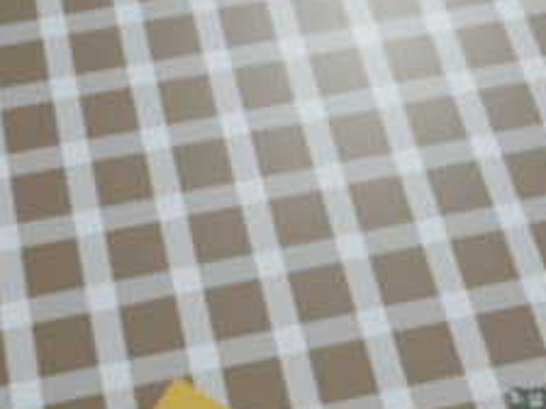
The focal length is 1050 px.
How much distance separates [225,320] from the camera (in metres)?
0.282

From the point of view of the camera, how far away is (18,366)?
274mm

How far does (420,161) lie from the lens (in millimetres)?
308

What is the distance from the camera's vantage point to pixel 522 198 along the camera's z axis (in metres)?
0.302

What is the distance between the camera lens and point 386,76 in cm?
32.2

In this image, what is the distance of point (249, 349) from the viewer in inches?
10.94

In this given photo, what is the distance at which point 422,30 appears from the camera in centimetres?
33.1

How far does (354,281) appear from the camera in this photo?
28.8 cm
